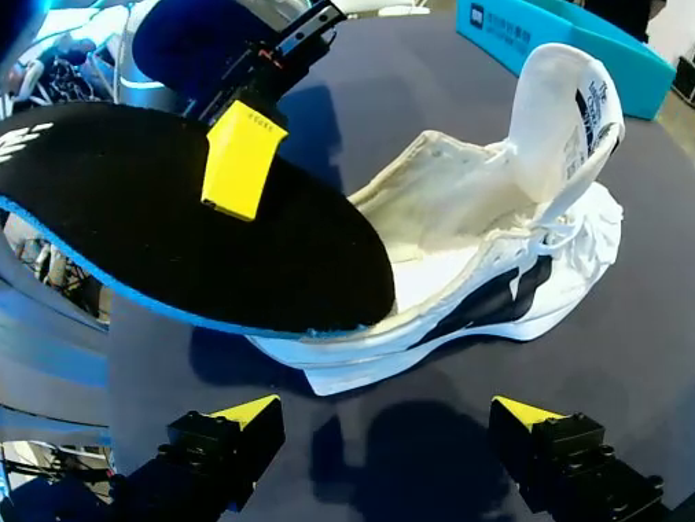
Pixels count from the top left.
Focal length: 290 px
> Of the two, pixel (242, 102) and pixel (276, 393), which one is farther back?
pixel (276, 393)
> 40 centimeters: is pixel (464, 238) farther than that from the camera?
nope
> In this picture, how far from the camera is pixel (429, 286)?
18.1 centimeters
